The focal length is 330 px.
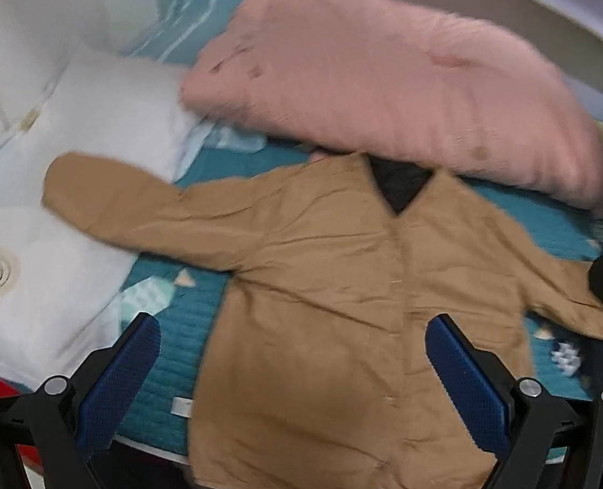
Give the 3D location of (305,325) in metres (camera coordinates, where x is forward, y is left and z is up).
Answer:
(0.417, -0.005, -0.103)

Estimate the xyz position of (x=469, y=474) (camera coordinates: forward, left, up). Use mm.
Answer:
(309, -215, -298)

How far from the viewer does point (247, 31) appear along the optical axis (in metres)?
0.541

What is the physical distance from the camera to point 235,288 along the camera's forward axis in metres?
0.446

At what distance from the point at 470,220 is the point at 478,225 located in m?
0.017

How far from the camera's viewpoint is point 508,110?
0.487 m

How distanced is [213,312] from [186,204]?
0.187 meters

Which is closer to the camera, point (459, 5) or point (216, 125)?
point (216, 125)

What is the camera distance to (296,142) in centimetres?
63.7

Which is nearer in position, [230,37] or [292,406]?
[292,406]

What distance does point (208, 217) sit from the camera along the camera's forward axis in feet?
1.627

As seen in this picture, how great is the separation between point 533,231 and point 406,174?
30.1 cm

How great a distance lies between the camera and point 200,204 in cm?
51.4

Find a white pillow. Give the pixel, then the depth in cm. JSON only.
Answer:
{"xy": [38, 253], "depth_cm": 35.6}

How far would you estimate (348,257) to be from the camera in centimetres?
47.9

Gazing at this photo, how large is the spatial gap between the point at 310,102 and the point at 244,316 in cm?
35.7

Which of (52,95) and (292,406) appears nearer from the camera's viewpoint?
(292,406)

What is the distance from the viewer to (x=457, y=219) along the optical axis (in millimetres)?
533
